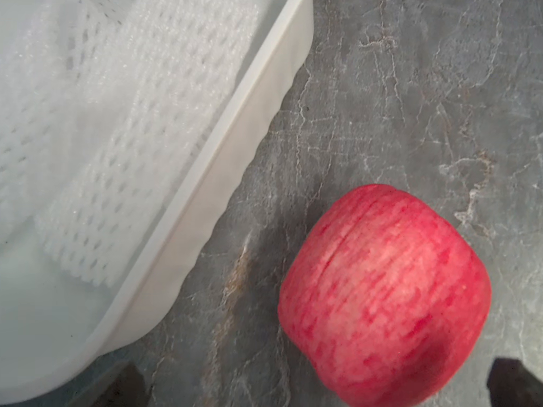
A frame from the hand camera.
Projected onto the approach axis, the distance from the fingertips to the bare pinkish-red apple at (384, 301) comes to 2.1 cm.
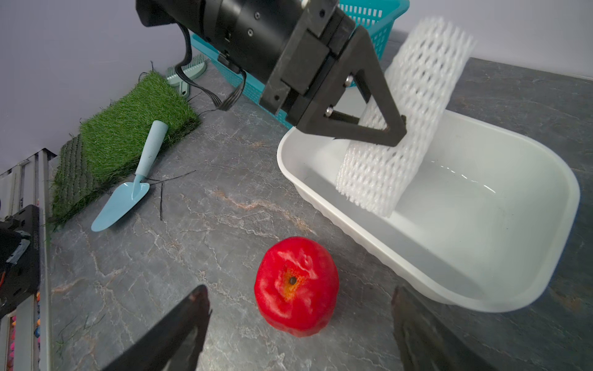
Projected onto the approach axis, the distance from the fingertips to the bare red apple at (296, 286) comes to 4.3 cm.
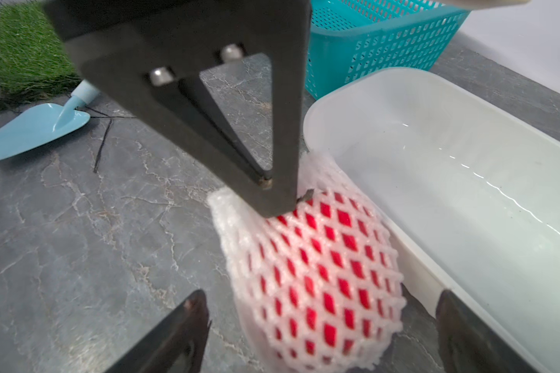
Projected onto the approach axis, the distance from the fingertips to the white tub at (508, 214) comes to 12.2 cm.
